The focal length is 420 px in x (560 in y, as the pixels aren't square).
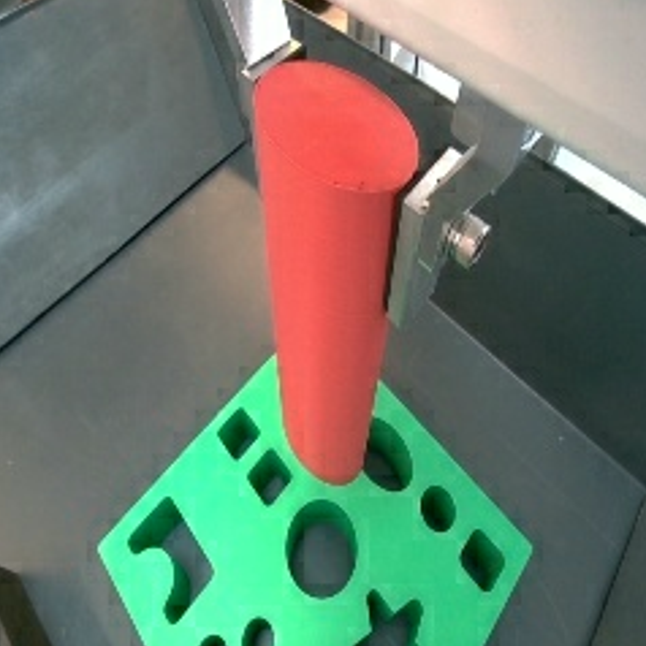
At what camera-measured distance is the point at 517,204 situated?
1.137 ft

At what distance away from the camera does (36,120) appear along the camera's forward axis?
452mm

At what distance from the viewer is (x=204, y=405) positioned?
1.369 feet

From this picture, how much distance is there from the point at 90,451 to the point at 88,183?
9.23 inches

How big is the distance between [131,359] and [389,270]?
38.1 cm

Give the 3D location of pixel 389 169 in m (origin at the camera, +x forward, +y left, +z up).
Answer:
(0.113, -0.018, 0.031)

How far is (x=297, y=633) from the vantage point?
29.0 cm

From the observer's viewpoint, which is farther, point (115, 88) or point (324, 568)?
point (115, 88)

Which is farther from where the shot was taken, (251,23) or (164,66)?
(164,66)

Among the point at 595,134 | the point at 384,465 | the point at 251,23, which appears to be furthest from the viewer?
the point at 384,465

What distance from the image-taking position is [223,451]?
1.132 ft

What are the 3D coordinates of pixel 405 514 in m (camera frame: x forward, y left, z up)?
(0.324, -0.063, -0.110)

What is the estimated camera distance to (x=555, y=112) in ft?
0.226

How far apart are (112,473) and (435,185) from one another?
0.380m

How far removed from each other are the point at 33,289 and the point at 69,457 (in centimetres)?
15.8

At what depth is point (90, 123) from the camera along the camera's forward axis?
48.1cm

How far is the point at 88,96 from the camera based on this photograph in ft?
1.571

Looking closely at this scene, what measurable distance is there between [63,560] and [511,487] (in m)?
0.395

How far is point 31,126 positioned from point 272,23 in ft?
1.456

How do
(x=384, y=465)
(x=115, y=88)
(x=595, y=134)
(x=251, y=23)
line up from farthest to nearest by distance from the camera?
(x=115, y=88) > (x=384, y=465) > (x=251, y=23) > (x=595, y=134)

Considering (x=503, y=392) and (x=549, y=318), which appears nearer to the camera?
(x=549, y=318)

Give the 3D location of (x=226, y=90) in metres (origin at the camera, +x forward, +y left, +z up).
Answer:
(0.565, 0.129, 0.234)

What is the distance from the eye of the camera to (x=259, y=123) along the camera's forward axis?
0.387ft
